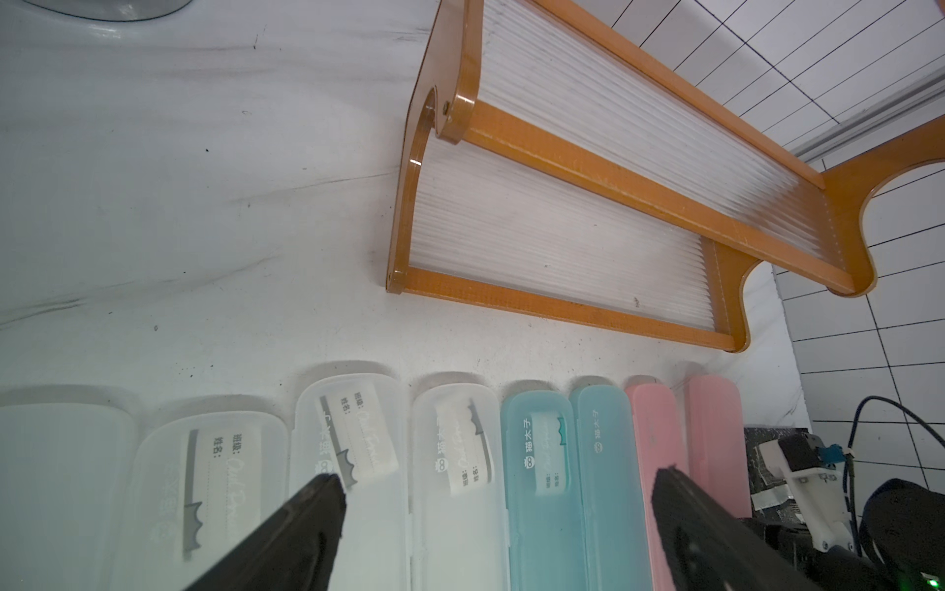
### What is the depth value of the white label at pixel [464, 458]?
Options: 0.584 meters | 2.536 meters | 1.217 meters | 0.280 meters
0.280 meters

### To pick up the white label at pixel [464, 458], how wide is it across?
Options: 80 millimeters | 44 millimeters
44 millimeters

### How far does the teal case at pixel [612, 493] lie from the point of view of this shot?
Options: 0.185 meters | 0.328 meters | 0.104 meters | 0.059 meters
0.328 meters

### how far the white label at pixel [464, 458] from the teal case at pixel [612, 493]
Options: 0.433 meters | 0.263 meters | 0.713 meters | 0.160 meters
0.160 meters

